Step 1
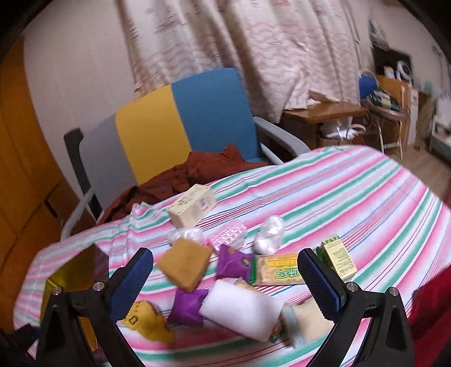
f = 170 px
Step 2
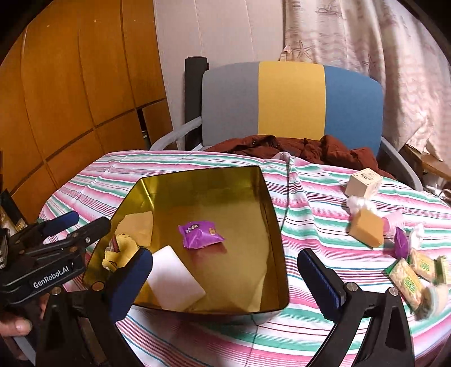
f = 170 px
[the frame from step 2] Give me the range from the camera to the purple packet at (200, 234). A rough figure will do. Estimated at 25 cm.
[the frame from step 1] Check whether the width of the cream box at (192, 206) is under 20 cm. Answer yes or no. yes
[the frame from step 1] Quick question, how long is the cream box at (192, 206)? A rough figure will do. My estimate is 12 cm.
